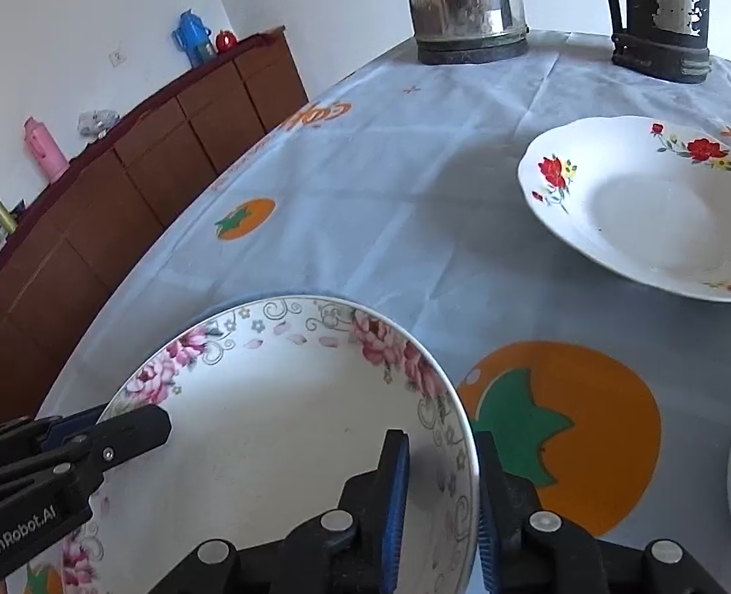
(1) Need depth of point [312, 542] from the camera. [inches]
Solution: 2.7 in.
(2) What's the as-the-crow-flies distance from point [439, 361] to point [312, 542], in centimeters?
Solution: 11.9 cm.
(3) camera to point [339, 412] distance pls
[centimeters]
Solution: 15.5 cm.
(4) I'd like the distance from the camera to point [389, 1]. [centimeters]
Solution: 162.6 cm.
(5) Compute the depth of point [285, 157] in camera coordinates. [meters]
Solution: 0.382 m.
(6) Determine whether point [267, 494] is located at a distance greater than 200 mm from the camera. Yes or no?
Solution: No.
